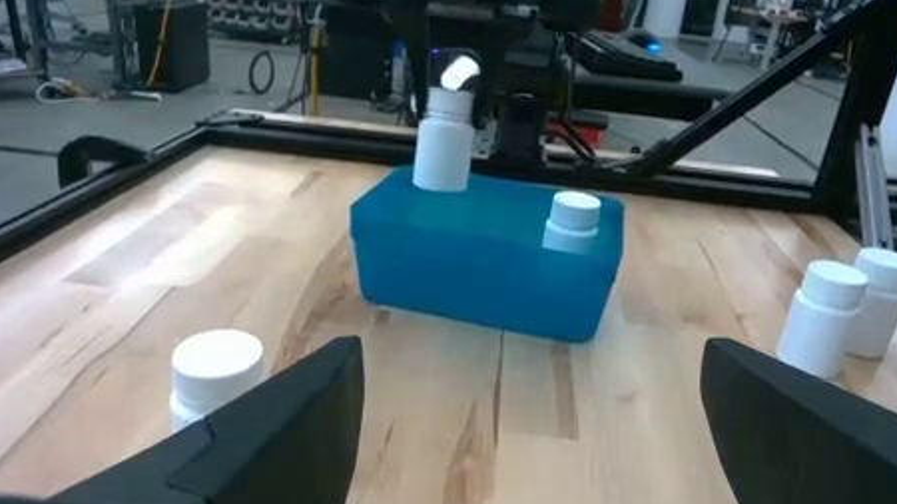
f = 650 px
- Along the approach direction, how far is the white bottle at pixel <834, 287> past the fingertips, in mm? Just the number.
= 291
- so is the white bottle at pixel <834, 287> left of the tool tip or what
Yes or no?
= no
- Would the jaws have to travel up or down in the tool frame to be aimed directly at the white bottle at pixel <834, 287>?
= down
